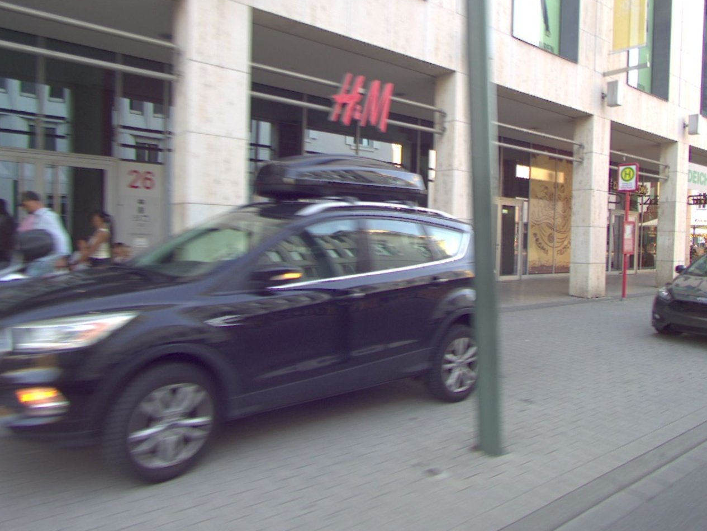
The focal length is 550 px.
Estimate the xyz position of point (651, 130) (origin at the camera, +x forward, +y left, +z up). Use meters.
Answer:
(15.21, -8.24, 3.61)

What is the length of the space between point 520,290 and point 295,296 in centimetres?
1078

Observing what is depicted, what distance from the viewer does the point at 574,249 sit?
1354cm

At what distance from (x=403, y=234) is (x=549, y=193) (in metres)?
13.8

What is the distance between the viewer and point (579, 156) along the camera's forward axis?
43.0 ft

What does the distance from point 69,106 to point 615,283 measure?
586 inches

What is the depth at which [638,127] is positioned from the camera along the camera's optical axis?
14881 millimetres

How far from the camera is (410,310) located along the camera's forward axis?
4.48m

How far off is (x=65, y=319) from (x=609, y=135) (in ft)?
53.5

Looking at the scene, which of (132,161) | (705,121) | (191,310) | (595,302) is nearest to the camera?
(191,310)

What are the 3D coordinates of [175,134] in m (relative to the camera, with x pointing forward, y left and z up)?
(7.11, 2.30, 1.63)

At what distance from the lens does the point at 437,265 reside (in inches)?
187

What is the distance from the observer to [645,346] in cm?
767

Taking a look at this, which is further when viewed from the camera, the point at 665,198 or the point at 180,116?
the point at 665,198

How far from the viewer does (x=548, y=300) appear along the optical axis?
12.0m

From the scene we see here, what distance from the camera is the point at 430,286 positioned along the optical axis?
4.67 meters

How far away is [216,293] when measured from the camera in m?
3.51

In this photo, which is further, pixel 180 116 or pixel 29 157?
pixel 29 157

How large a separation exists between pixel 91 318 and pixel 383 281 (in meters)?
2.12

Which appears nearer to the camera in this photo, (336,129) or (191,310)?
(191,310)

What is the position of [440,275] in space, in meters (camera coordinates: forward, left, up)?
(4.58, -0.72, -0.07)

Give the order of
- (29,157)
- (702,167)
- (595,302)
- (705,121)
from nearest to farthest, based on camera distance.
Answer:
(29,157) < (595,302) < (705,121) < (702,167)

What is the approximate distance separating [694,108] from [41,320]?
18666mm
